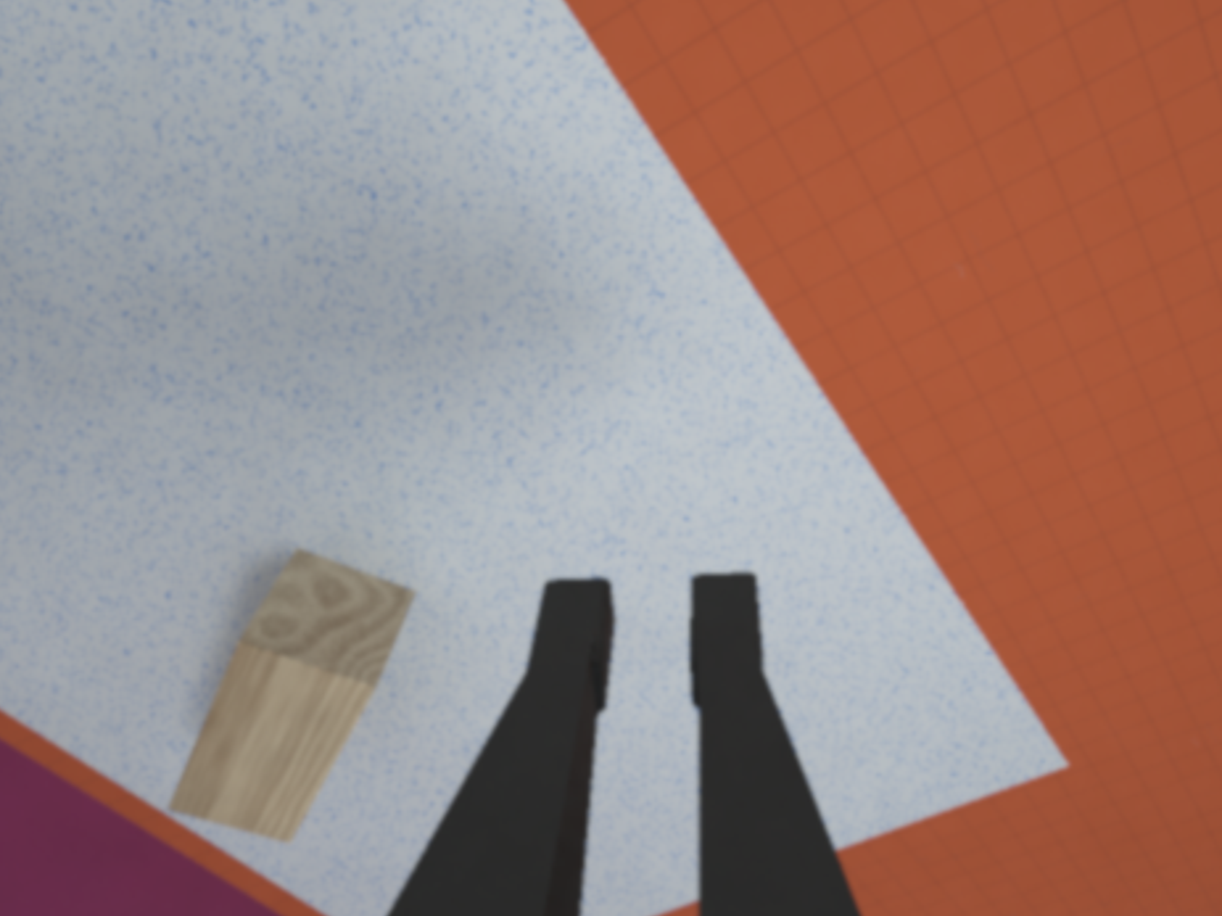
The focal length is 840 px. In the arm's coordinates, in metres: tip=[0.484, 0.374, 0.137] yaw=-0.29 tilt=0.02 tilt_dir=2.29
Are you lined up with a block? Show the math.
Block: pixel (291, 695)
Spot straight below the gripper: (684, 237)
Gap right in the picture ≈ -0.138 m
Gap up in the picture ≈ -0.147 m
Picture right, in the arm's axes = (cos(yaw), sin(yaw)) = (cos(-0.29), sin(-0.29)) = (0.958, -0.286)
Picture up, in the arm's axes = (-sin(yaw), cos(yaw)) = (0.286, 0.958)
Move = gap right × picture right + gap up × picture up = -0.138 × (0.958, -0.286) + (-0.147) × (0.286, 0.958) = (-0.174, -0.101) m
New position = tip + move = (0.484, 0.374) + (-0.174, -0.101) = (0.310, 0.273) m
Length of the move = √((-0.174)² + (-0.101)²) = 0.201 m
Lined up (within 0.02 m)? 0.201 ≥ 0.02, so no
